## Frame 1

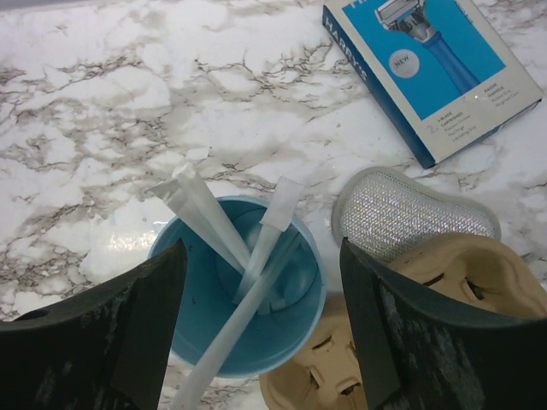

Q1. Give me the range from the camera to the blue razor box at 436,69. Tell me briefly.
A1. Depth: 12 inches.

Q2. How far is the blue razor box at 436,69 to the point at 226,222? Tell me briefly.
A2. About 10 inches, straight-line.

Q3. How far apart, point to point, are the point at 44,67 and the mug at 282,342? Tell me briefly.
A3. About 16 inches, straight-line.

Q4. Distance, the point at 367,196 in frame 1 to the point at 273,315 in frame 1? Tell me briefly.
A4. They're about 6 inches apart.

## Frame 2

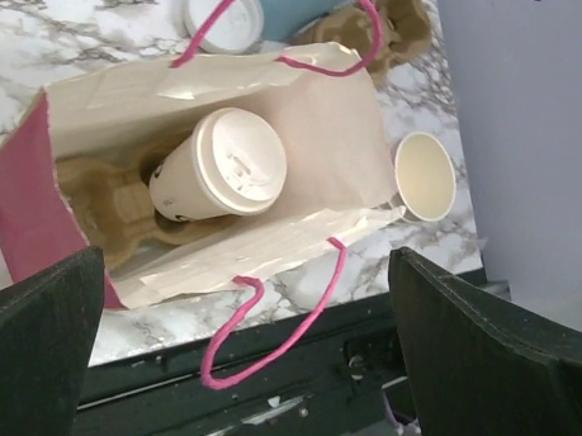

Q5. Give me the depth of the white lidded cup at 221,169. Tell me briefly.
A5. Maybe 15 inches.

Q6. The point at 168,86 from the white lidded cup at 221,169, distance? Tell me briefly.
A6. Roughly 4 inches.

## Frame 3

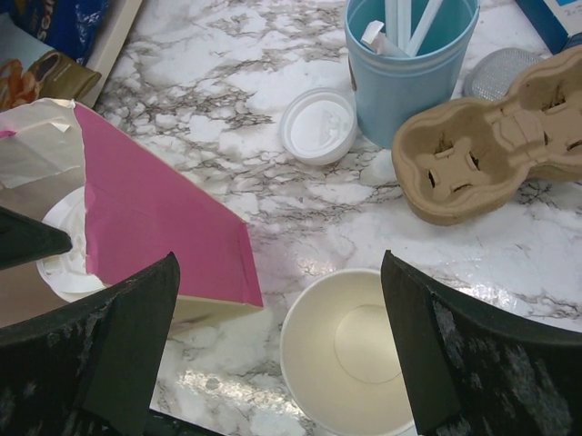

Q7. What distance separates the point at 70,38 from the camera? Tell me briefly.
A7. That's 21 inches.

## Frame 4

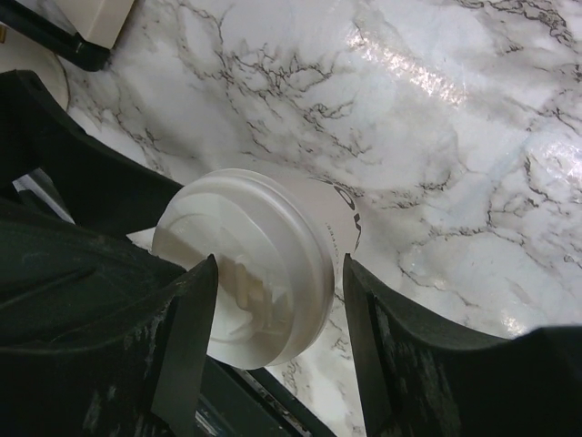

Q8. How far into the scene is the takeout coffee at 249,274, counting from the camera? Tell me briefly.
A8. 6 inches.

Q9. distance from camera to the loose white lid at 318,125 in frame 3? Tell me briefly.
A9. That's 17 inches.

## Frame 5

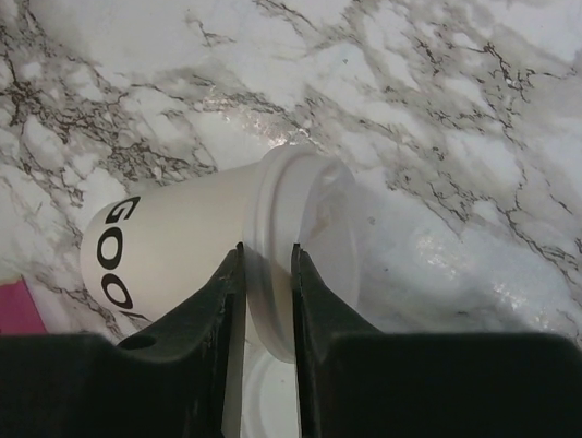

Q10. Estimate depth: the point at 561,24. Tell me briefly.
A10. 8 inches.

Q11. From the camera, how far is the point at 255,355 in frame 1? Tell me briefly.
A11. 8 inches.

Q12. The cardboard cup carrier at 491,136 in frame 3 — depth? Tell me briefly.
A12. About 13 inches from the camera.

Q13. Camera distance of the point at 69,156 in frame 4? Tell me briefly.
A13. Approximately 8 inches.

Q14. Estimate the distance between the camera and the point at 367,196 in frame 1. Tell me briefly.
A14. Looks like 13 inches.

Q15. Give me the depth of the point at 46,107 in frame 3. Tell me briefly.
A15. Its depth is about 8 inches.

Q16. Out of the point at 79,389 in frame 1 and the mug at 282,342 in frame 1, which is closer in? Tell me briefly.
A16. The point at 79,389 in frame 1, I think.

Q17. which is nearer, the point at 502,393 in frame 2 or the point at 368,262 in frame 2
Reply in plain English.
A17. The point at 502,393 in frame 2, by the look of it.

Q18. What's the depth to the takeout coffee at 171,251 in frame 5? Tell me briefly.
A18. Approximately 7 inches.

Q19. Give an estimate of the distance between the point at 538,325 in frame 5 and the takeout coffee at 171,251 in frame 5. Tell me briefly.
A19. About 7 inches.

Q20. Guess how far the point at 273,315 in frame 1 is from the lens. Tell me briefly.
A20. Its depth is about 13 inches.

